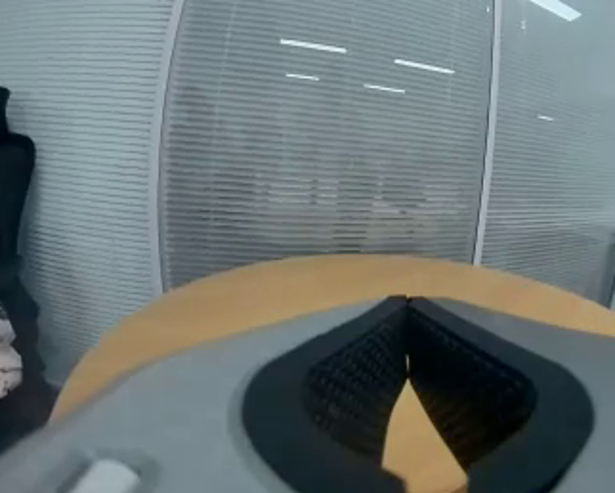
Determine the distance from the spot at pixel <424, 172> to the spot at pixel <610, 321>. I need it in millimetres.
Roughly 697 millimetres.
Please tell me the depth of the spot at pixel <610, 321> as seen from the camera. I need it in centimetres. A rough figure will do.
I'd say 42 centimetres.
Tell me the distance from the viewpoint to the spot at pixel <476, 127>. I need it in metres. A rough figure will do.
About 0.84 metres.
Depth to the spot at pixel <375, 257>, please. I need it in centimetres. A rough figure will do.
Somewhere near 91 centimetres.
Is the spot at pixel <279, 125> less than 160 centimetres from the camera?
yes
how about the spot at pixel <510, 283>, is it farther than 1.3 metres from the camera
no
